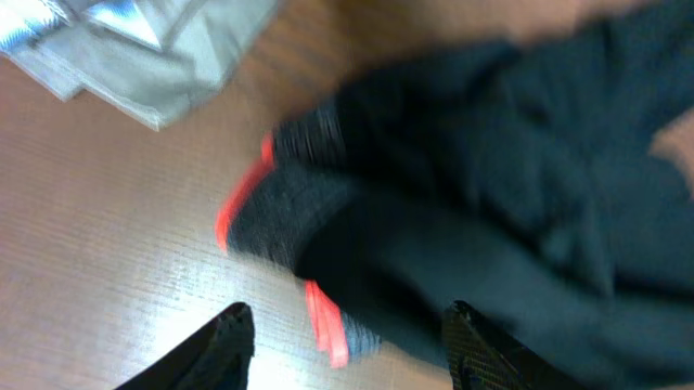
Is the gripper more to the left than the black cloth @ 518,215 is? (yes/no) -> Yes.
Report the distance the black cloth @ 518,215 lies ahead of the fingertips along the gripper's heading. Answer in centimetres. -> 8.6
